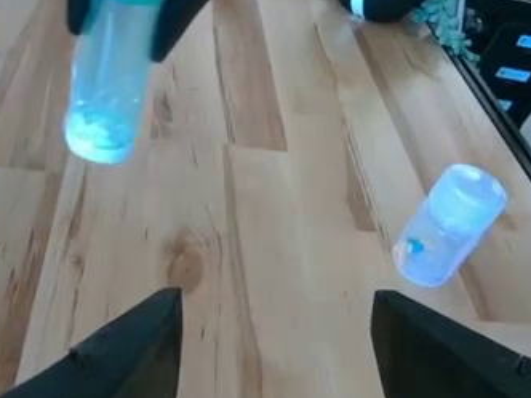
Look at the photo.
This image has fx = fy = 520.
- How far must you still advance to be level with the blue bottle seen at (466, 202) in metres? Leave out the unit.
= 0.130
- left shift needed to align gripper with the blue bottle seen at (466, 202)?
= no
